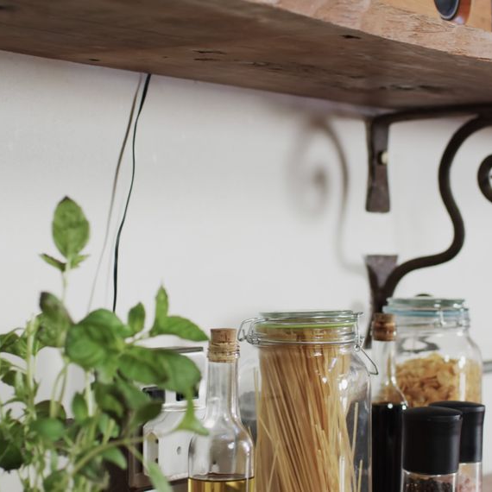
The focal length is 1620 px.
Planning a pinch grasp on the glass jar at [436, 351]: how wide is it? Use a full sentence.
The glass jar at [436, 351] has a width of 0.11 meters.
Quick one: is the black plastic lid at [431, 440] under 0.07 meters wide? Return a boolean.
True
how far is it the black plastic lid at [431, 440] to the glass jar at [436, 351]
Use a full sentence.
From the black plastic lid at [431, 440] to the glass jar at [436, 351] it is 0.25 meters.
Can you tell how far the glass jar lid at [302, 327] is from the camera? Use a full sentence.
The glass jar lid at [302, 327] has a depth from the camera of 1.39 meters.
